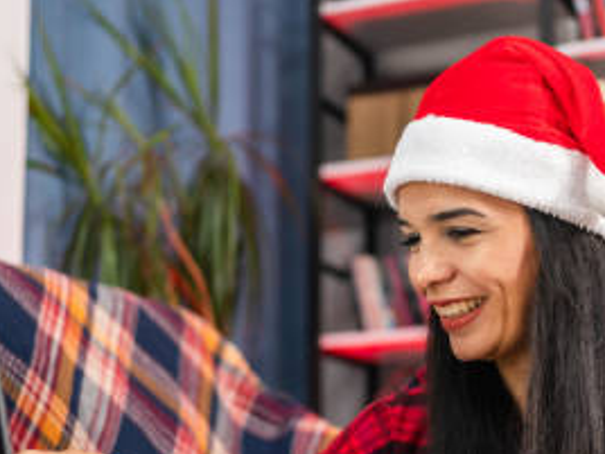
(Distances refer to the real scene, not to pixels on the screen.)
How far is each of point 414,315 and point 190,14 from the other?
40.2 inches

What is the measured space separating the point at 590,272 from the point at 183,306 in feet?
5.56

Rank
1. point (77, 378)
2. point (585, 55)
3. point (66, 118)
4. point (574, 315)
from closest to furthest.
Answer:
point (574, 315) < point (77, 378) < point (66, 118) < point (585, 55)

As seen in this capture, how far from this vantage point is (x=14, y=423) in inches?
56.1

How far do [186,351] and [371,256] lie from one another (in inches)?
66.4

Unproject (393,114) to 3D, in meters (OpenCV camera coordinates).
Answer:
(0.26, -0.32, 3.32)

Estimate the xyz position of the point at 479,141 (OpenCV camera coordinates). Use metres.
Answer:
(0.17, -0.08, 1.14)

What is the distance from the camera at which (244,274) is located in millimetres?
3109

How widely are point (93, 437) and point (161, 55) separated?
5.59ft

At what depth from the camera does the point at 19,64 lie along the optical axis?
2034mm

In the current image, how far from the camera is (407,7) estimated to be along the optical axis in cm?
335

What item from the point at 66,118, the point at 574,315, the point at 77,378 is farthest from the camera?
the point at 66,118

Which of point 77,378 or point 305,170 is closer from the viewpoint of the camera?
point 77,378

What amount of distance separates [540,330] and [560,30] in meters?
2.43

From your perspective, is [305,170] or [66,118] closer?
[66,118]

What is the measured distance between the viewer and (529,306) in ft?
3.64

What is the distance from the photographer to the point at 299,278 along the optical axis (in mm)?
3491

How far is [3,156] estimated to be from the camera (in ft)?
6.51

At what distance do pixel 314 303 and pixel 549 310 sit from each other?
2.19 meters

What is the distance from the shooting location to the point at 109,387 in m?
1.59

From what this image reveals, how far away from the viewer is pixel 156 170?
2.64m

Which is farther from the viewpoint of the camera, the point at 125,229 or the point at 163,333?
the point at 125,229

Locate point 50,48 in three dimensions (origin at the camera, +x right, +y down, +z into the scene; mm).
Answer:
(-554, -391, 2630)
